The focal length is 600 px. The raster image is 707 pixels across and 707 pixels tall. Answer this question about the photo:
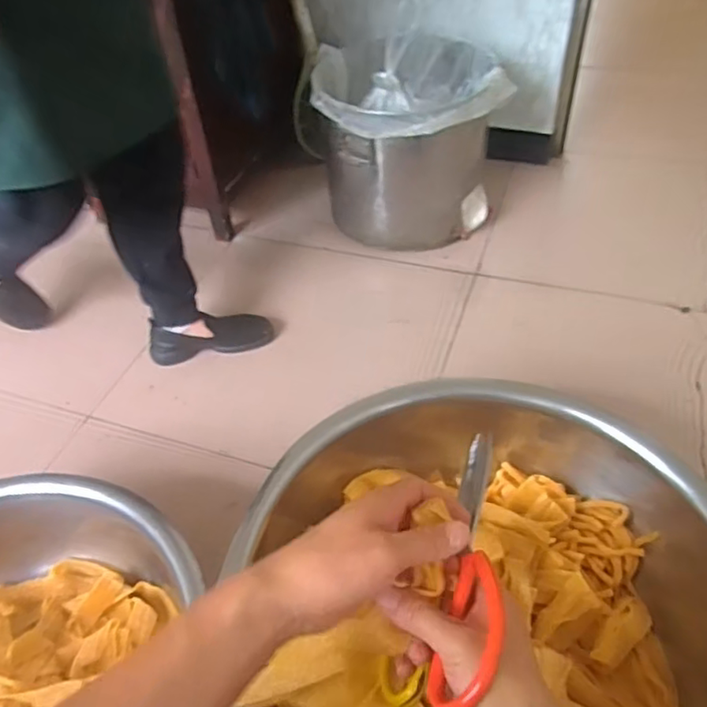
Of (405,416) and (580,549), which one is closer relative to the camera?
(580,549)

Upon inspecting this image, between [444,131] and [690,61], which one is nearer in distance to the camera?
[444,131]

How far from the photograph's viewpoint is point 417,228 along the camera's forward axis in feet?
4.749

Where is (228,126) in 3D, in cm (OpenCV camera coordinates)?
(-28.2, -51.2, 136.0)

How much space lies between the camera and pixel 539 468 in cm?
96.3

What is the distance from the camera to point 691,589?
844mm

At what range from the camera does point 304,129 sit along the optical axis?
1.708 metres

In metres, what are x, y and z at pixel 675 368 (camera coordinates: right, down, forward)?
(0.621, 0.030, 1.166)

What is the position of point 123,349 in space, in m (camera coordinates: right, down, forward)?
(-0.546, -0.010, 1.431)

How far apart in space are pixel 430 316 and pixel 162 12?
0.797 metres

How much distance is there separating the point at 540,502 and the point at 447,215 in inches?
30.58

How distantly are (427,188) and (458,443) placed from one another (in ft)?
2.102

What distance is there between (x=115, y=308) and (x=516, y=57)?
3.952 feet

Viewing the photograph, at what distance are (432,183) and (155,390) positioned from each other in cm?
75.3

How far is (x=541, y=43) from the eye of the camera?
1.559 m

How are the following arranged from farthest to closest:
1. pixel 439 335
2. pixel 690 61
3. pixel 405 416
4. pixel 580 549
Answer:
pixel 690 61
pixel 439 335
pixel 405 416
pixel 580 549

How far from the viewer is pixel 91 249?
135.6cm

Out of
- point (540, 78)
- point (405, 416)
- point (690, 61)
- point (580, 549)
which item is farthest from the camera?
point (690, 61)

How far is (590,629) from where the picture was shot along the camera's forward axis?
803 millimetres

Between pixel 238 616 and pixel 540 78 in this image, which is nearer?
pixel 238 616

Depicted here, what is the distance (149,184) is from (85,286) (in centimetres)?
45.9

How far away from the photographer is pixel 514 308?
1305 mm

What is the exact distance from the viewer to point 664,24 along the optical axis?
6.317 feet
